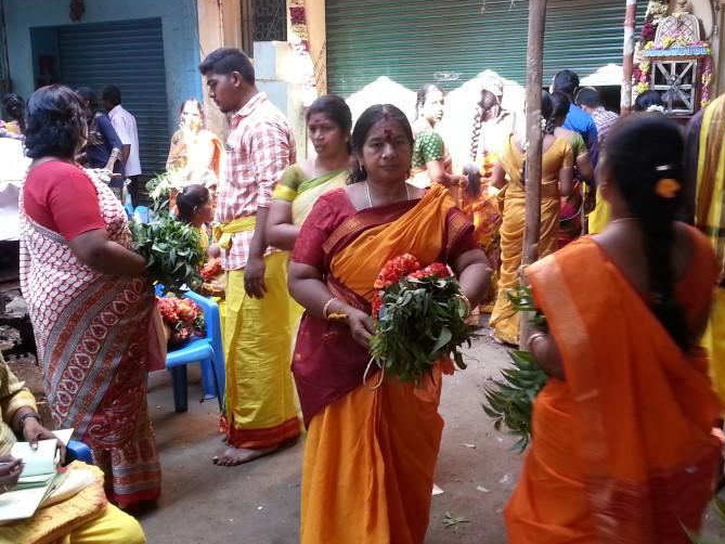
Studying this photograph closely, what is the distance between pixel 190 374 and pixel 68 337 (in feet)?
8.42

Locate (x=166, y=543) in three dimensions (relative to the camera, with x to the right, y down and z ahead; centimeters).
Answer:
(-92, 127, 395)

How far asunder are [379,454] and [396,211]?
90 centimetres

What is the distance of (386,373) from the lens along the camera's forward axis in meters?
3.04

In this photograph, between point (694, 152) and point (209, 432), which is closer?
point (694, 152)

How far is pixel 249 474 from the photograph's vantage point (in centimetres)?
466

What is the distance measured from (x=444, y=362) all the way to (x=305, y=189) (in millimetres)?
1469

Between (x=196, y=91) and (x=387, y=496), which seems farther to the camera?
(x=196, y=91)

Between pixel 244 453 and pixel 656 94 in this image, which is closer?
pixel 244 453

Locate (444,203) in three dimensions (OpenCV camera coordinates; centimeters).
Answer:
(32, -27, 327)

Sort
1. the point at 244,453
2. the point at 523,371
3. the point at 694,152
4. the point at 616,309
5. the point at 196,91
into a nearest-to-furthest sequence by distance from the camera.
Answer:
1. the point at 616,309
2. the point at 523,371
3. the point at 694,152
4. the point at 244,453
5. the point at 196,91

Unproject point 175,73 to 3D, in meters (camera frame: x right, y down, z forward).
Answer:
(-2.80, -2.97, 12.59)

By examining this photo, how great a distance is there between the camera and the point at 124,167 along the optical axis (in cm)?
1075

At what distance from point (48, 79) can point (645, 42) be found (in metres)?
10.5

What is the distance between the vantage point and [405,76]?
1036 cm

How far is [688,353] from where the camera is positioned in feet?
8.16

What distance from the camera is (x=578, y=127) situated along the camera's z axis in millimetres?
6776

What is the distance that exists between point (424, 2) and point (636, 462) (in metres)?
8.59

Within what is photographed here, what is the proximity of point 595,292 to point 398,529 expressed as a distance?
4.57ft

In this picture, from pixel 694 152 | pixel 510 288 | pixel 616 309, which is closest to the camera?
pixel 616 309

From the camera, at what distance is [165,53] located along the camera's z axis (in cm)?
1269

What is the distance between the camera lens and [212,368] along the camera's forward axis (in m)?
5.75

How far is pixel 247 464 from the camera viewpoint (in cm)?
478
